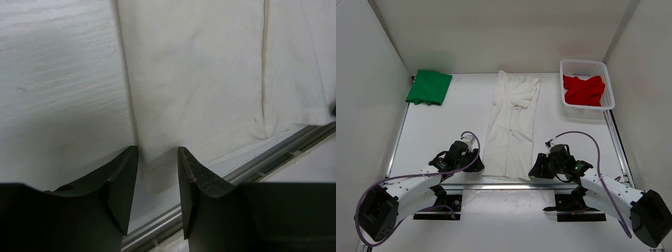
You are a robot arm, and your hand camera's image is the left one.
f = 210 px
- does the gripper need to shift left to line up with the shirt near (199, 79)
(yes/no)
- no
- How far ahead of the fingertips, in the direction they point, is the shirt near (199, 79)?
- About 1.8 in, forward only.
